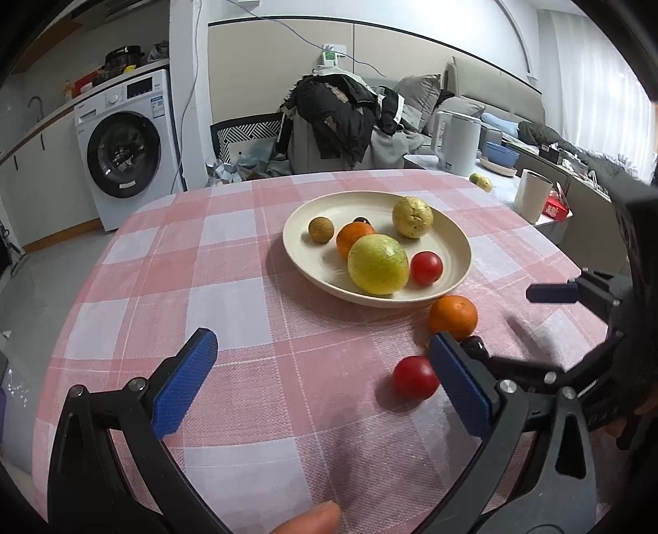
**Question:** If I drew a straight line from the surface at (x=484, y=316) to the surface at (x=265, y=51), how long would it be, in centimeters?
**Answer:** approx 250.9 cm

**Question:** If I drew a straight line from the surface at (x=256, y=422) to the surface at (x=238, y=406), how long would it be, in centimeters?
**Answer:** approx 2.0 cm

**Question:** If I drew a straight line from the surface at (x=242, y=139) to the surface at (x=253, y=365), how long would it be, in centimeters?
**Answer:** approx 236.8 cm

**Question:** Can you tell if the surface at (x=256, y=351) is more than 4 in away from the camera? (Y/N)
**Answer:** Y.

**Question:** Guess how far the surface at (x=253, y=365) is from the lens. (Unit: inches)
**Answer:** Estimated at 7.7 in.

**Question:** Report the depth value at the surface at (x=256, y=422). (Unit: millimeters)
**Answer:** That's 156 mm.

